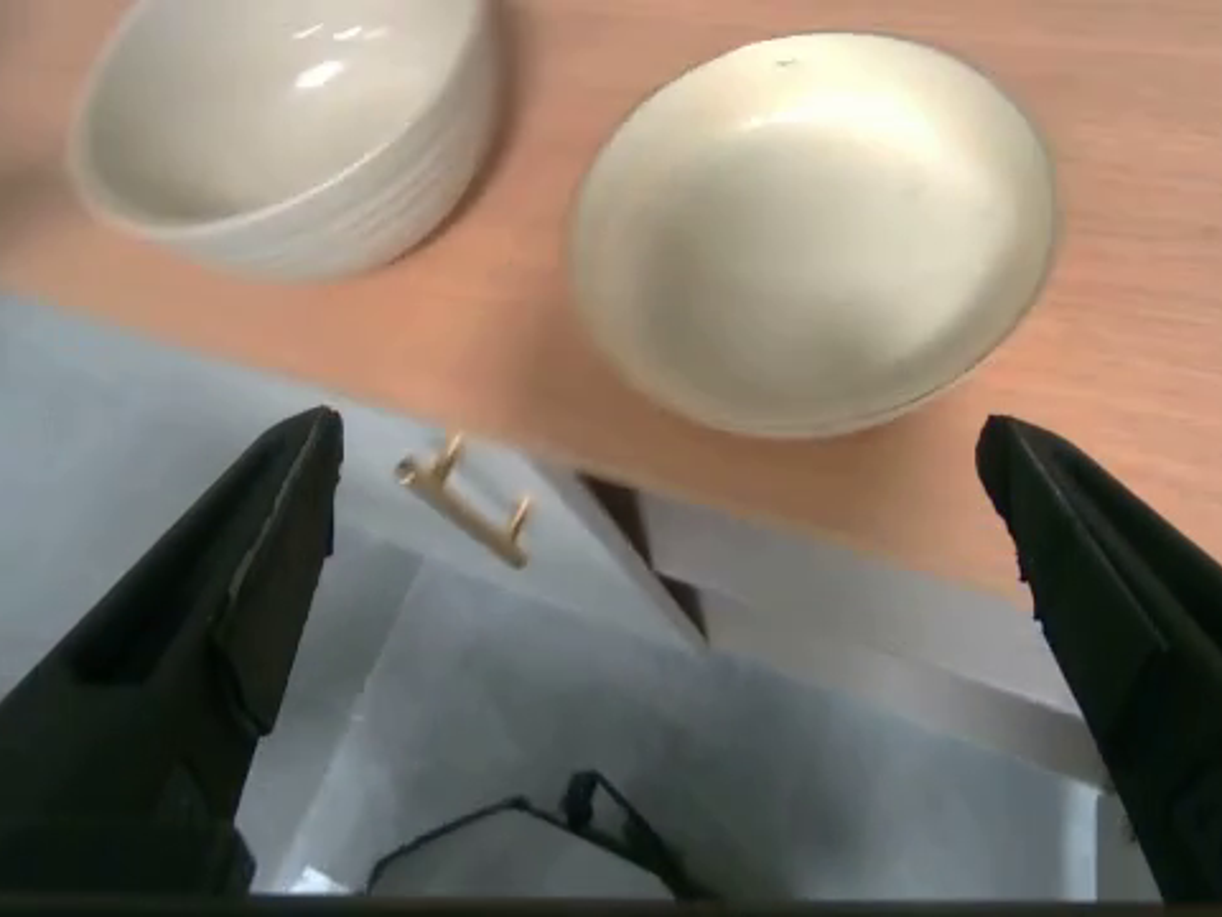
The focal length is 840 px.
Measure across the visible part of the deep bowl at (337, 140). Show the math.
True size ≈ 14.6 cm
Endpoints: (72, 140), (492, 140)
Apparent size = 492 − 72 = 420 px
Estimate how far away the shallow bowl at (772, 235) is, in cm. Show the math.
True size ≈ 15.2 cm
Endpoints: (571, 235), (1055, 235)
Apparent size = 1055 − 571 = 484 px
Distance = focal length × true size ÷ apparent size = 840 × 15.2 ÷ 484 = 26.4 cm
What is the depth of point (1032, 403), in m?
0.245
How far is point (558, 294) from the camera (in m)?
0.300
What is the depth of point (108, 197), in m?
0.276
